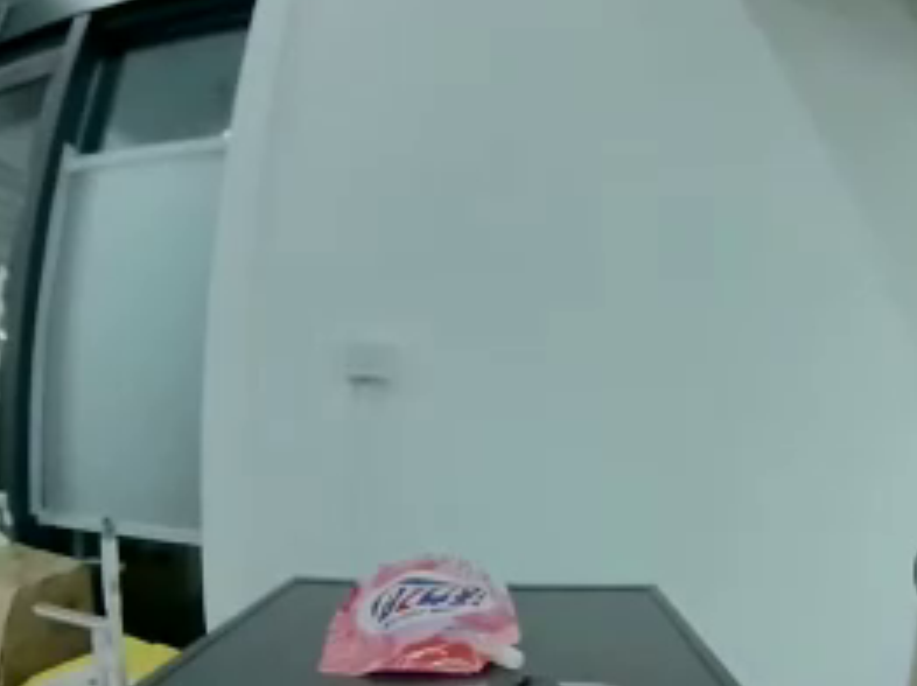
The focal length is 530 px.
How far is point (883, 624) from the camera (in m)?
1.082
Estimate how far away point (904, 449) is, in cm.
107.8
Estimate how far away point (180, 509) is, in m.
1.410
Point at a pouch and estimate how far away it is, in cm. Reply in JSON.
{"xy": [414, 621], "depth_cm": 56.4}
